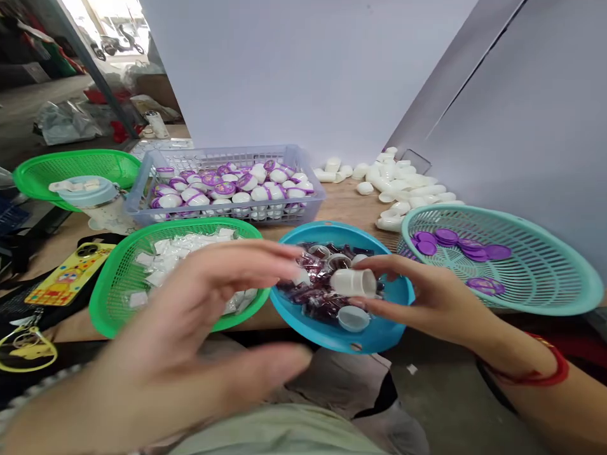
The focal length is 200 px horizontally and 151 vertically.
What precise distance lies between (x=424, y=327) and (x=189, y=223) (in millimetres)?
419

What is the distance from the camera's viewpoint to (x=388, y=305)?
215 millimetres

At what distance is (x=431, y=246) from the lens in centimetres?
54.1

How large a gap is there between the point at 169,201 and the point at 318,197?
32.1cm

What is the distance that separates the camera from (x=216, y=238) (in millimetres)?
399

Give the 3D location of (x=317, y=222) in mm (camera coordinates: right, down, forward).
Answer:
(26, -13, 423)

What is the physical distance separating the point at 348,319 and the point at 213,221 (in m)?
0.340

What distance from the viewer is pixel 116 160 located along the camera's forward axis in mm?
536

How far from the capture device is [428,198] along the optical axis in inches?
25.74

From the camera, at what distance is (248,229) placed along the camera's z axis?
38.5cm

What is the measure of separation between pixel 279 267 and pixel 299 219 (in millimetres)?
442

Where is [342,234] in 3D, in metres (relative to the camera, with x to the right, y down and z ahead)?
(0.077, 0.018, 0.433)

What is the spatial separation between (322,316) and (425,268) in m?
0.216

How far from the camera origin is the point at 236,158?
56.5 cm

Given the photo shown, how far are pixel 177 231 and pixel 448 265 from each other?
619 millimetres

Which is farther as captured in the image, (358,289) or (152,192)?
(152,192)

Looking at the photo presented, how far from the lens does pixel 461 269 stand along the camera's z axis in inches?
20.38

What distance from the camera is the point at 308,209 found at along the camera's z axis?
1.619ft

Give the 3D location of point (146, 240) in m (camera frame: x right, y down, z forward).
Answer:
(-0.310, 0.033, 0.345)
